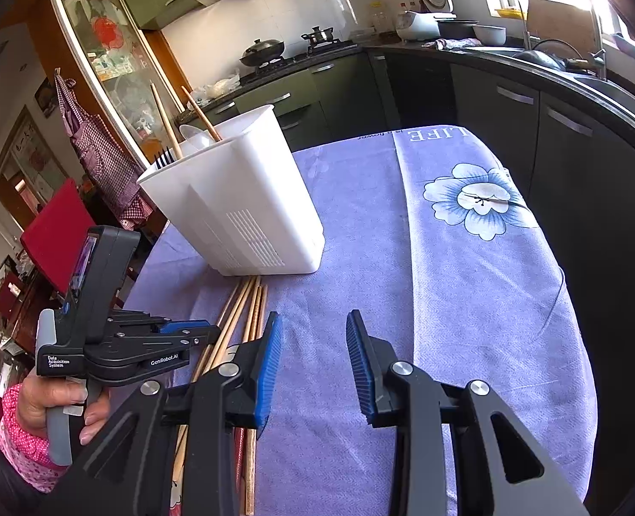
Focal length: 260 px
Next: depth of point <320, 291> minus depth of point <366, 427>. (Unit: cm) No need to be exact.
~9 centimeters

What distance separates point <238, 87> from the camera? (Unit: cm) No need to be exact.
~140 centimeters

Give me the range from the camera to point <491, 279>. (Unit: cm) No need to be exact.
~19 centimeters

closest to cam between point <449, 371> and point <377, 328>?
Point <449, 371>

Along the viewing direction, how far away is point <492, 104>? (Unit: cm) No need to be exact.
~53 centimeters

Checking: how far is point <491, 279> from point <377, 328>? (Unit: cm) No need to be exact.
~11 centimeters

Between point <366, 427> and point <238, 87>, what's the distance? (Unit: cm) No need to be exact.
~185 centimeters

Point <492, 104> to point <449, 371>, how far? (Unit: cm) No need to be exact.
~76 centimeters

